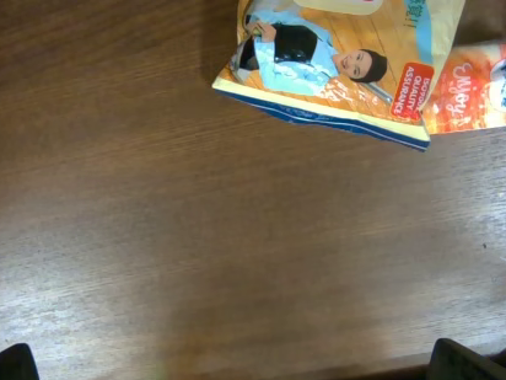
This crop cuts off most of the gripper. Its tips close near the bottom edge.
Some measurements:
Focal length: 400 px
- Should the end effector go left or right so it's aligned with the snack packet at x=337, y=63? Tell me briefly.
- right
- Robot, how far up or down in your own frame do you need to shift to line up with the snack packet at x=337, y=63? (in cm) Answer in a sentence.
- That's 5 centimeters up, gripper frame.
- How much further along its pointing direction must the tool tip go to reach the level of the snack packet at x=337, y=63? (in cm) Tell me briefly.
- Roughly 16 centimeters.
